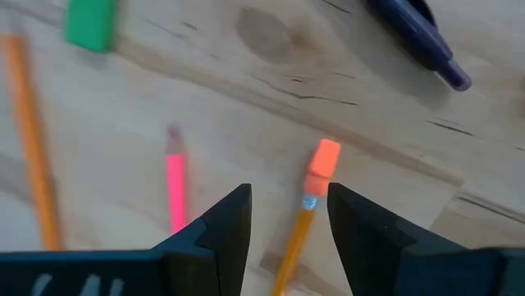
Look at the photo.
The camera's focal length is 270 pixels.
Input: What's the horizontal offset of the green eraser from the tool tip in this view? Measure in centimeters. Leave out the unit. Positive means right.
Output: -8.9
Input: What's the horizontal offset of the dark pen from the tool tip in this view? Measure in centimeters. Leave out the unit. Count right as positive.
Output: +4.3
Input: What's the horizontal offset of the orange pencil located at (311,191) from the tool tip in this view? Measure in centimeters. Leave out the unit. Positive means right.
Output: +1.0
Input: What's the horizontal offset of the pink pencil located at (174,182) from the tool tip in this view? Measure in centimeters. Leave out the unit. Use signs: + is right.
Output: -5.9
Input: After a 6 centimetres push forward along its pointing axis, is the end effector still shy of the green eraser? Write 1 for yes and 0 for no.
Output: 0
